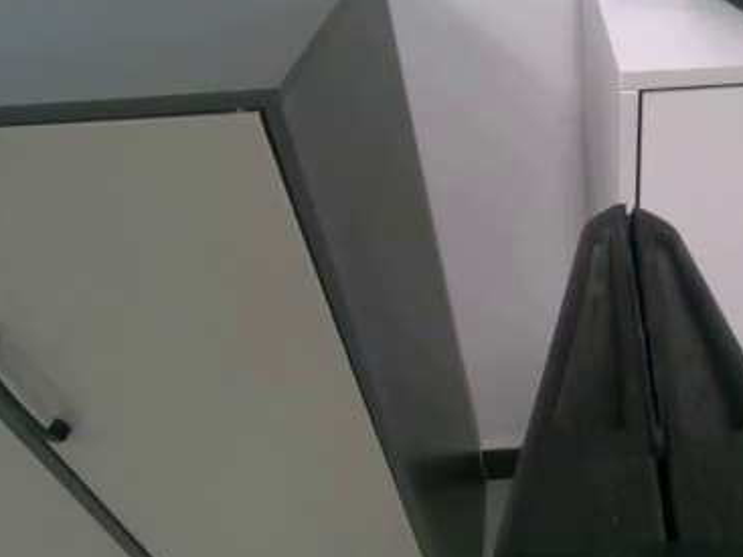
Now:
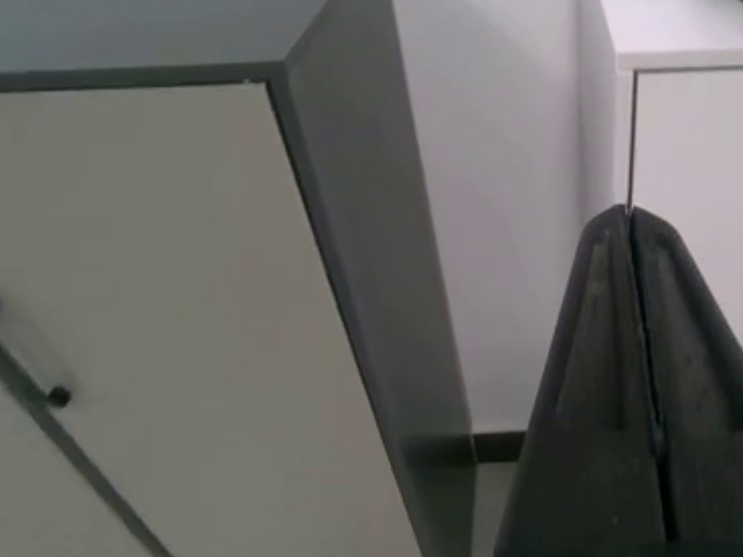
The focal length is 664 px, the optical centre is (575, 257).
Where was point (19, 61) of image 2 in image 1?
[8, 94]
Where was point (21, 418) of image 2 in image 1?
[21, 452]
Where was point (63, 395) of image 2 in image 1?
[63, 429]
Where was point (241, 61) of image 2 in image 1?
[235, 89]
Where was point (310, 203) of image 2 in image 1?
[308, 231]
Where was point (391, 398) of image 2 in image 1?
[397, 422]
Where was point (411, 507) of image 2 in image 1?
[420, 532]
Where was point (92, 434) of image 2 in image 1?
[93, 466]
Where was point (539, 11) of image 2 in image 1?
[540, 24]
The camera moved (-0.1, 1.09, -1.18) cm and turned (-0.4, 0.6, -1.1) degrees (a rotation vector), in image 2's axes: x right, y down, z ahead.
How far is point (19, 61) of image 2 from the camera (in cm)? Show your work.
Same point in image 1: (8, 94)
Lens distortion: too large to triangulate
Depth ≈ 34.0 cm
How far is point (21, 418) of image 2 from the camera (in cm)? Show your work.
Same point in image 1: (21, 452)
Lens distortion: too large to triangulate
Depth ≈ 49.4 cm
